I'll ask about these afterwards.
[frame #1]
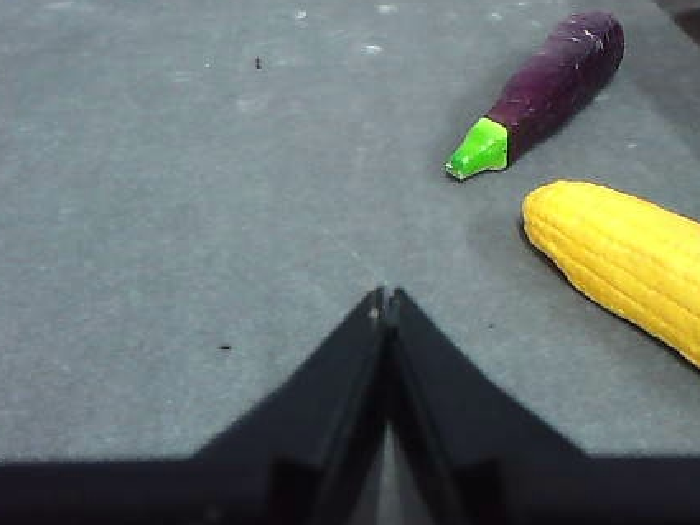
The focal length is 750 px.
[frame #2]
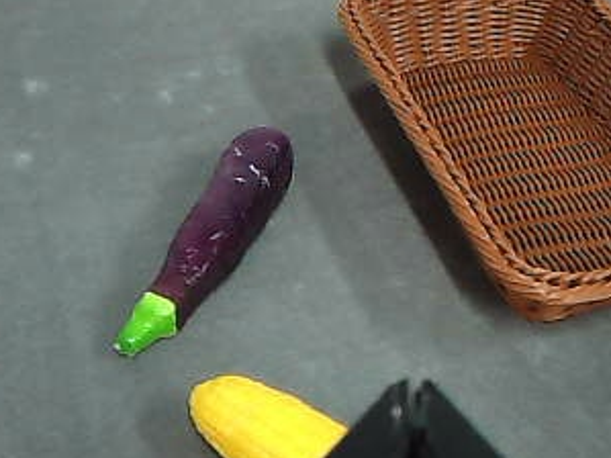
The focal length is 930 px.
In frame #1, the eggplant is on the right.
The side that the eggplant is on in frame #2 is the left.
